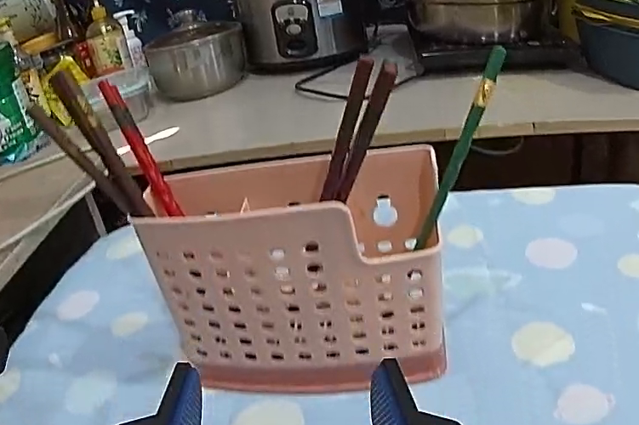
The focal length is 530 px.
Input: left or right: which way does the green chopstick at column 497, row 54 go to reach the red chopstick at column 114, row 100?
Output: left
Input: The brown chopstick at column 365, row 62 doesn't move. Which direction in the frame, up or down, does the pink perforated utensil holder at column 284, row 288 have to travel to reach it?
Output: up
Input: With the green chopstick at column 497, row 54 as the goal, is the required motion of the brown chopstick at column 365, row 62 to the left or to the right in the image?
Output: right
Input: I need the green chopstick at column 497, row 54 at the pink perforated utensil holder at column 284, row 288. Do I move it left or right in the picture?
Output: left
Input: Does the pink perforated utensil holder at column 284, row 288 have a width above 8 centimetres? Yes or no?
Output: yes
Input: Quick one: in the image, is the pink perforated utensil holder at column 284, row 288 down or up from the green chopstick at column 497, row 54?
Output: down
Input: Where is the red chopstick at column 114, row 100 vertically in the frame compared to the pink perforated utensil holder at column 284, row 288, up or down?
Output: up
